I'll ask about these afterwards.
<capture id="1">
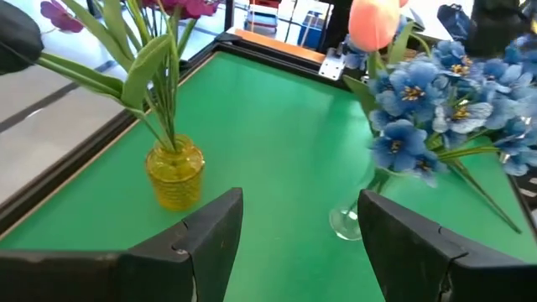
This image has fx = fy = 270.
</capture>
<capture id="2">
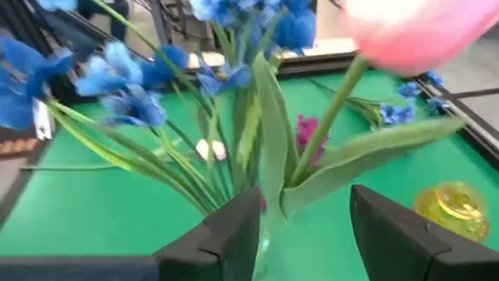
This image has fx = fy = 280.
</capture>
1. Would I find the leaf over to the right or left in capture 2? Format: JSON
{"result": "right"}
